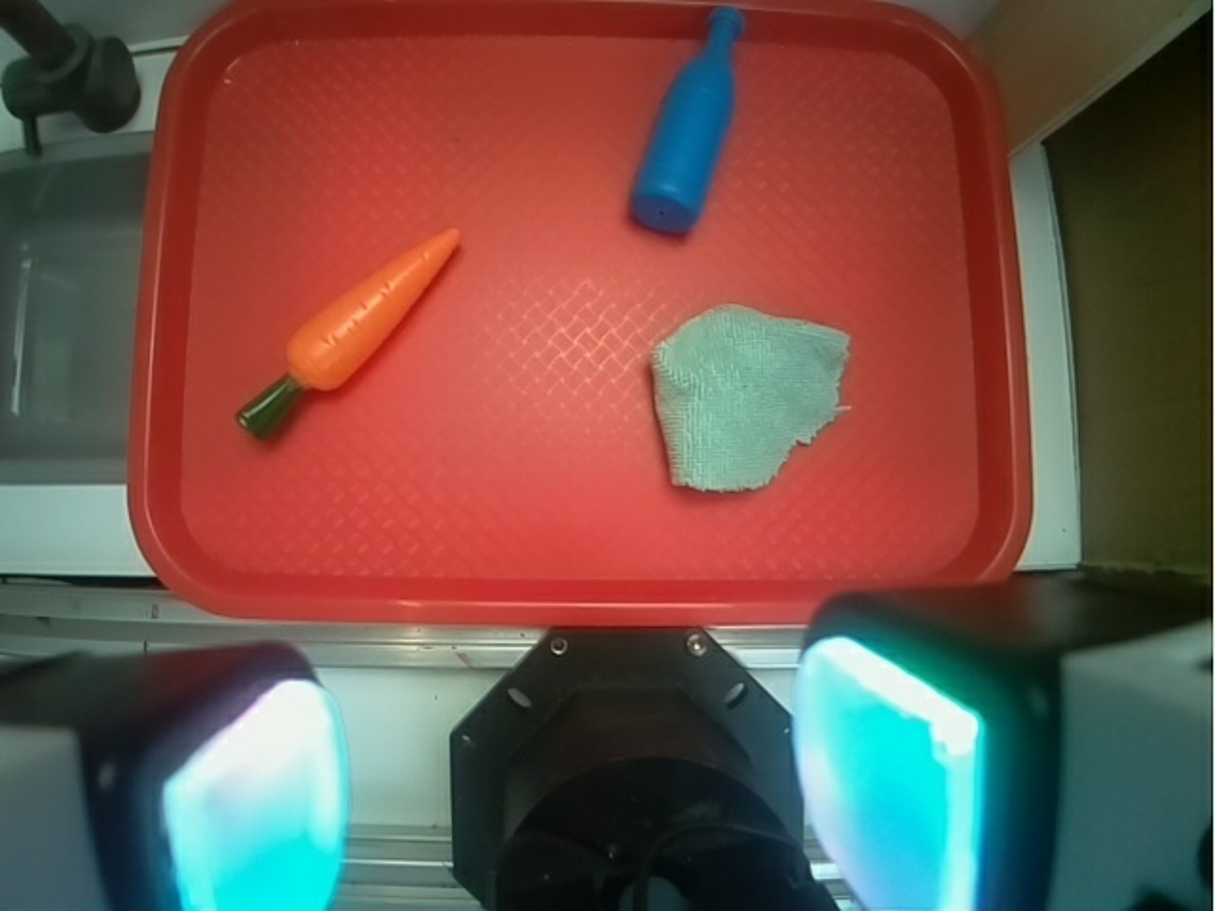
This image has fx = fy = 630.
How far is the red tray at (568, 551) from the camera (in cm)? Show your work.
Actual size ≈ 40.1 cm
Opposite edges: (139, 313), (1018, 313)
Size in the image = 1018 - 139 = 879 px
Depth = focal length × actual size / size in the image = 630 × 40.1 / 879 = 28.7 cm
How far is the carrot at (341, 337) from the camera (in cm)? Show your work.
Actual size ≈ 12.4 cm
Opposite edges: (247, 431), (449, 230)
Size in the image = √((449 - 247)² + (431 - 230)²) = 285 px
Depth = focal length × actual size / size in the image = 630 × 12.4 / 285 = 27.4 cm
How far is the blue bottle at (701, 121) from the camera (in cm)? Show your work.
Actual size ≈ 3.2 cm
Opposite edges: (661, 108), (728, 130)
Size in the image = √((728 - 661)² + (130 - 108)²) = 71 px
Depth = focal length × actual size / size in the image = 630 × 3.2 / 71 = 28.4 cm
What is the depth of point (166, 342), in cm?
27.2
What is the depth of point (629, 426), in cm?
28.2
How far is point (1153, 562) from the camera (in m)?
0.256
